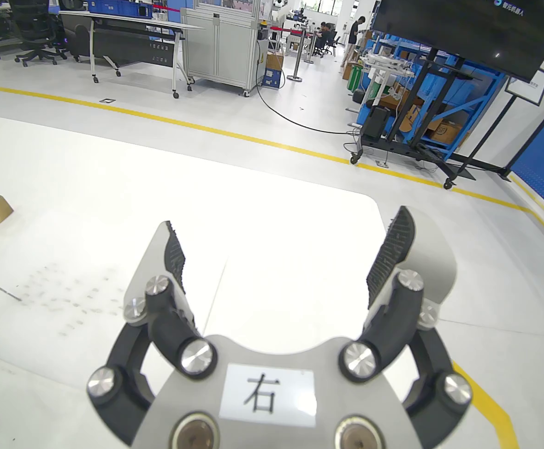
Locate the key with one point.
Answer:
(7, 291)

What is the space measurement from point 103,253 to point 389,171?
2.318 metres

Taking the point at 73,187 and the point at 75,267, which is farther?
the point at 73,187

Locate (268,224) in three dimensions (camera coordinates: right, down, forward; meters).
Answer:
(-0.005, -0.003, 0.397)

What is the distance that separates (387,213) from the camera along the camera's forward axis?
166.1 cm

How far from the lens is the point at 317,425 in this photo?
4.8cm

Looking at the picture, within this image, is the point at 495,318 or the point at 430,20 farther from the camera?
the point at 430,20

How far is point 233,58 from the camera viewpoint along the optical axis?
8.846ft

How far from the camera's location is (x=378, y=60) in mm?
2328

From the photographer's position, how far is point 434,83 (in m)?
1.925

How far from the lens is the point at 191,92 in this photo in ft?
8.854

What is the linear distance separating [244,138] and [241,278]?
2044mm

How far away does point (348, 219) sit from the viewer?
17.49 inches

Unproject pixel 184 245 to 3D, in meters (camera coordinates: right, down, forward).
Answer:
(-0.134, 0.031, 0.338)

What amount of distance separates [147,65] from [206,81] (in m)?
1.161

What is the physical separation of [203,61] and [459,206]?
3.420m

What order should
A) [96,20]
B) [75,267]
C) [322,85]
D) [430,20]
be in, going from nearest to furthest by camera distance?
[75,267] < [430,20] < [96,20] < [322,85]

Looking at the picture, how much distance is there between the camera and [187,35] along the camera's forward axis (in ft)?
8.238
